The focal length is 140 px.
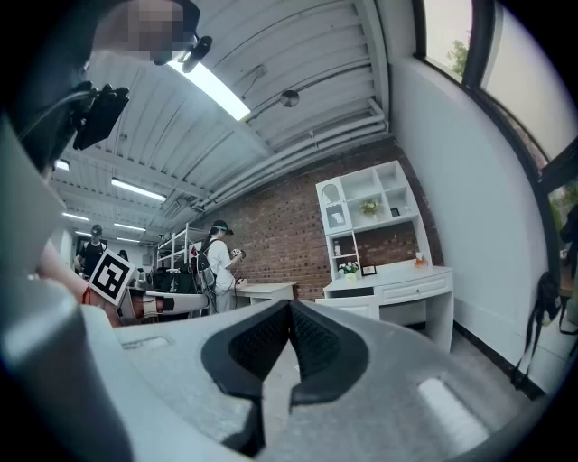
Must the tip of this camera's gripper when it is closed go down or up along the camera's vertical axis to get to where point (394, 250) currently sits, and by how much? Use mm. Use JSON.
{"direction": "down", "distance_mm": 168}

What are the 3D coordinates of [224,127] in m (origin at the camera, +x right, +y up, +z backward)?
(-0.952, 1.507, -1.583)

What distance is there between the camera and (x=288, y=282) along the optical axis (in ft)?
6.137

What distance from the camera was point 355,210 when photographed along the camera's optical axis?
1.538m

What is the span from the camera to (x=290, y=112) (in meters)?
1.530

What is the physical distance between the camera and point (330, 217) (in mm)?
1461

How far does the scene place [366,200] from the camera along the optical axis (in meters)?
1.388

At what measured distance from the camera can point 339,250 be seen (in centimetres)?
149.3

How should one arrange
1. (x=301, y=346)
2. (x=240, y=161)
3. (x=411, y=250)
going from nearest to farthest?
(x=301, y=346), (x=411, y=250), (x=240, y=161)

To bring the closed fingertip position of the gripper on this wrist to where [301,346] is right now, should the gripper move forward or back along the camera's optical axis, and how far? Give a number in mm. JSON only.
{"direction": "back", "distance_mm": 24}

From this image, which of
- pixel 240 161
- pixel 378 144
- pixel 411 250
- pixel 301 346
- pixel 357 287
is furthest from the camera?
pixel 240 161

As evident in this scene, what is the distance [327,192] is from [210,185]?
2627 millimetres

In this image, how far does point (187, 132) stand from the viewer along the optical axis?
145.8cm

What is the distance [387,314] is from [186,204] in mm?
4305

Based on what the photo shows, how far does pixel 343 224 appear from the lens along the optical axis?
1.379 metres

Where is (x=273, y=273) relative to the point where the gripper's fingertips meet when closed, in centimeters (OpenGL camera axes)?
(-25.3, -60.4, -193.1)

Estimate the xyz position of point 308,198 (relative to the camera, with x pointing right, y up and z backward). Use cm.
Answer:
(27.4, 49.7, -198.9)

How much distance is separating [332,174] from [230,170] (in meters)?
1.953

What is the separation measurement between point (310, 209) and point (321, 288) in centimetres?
109.4

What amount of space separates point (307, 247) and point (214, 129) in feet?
7.222

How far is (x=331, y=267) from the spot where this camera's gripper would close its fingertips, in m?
1.378

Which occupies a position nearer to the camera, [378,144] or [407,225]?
[407,225]

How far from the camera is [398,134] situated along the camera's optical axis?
1.365 metres

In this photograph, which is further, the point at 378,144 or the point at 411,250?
the point at 378,144

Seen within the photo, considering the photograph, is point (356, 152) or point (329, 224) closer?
point (329, 224)

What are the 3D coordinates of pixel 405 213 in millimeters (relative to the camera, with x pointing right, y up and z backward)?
(1315, 204, -1268)

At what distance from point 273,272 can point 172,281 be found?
237.6 cm
